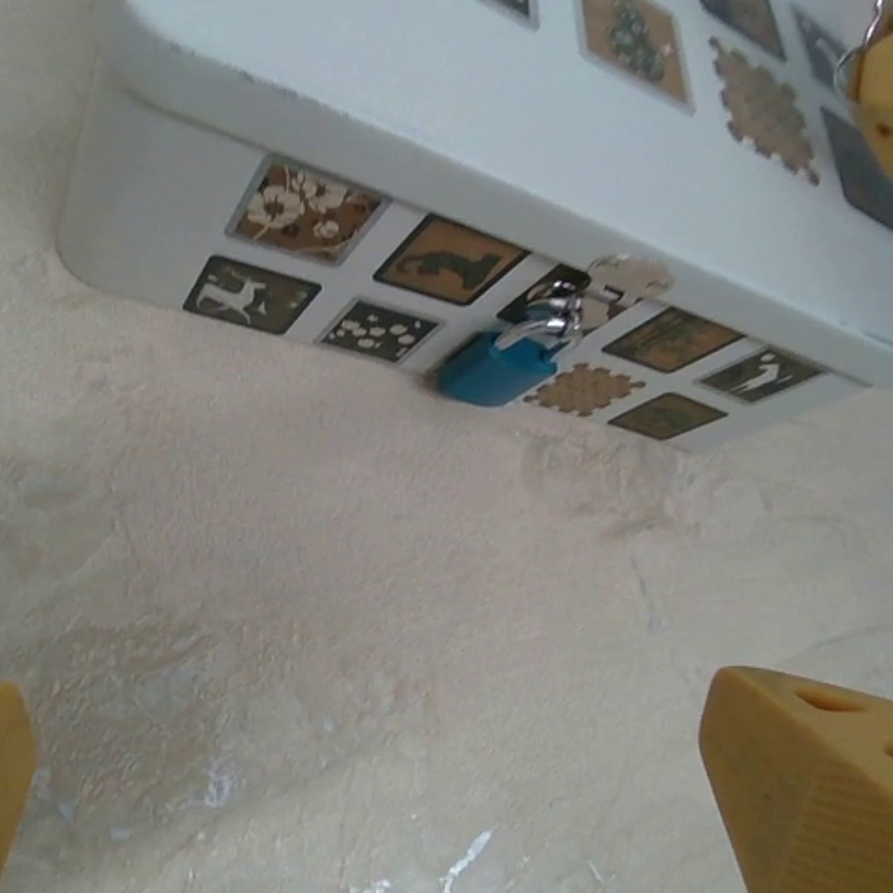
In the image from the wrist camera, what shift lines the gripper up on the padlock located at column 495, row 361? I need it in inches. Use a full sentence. You point straight at the padlock located at column 495, row 361 after moving 1.5 in right and 0.2 in up.
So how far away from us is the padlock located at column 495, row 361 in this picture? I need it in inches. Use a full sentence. Looking through the camera, the padlock located at column 495, row 361 is about 7.8 in away.
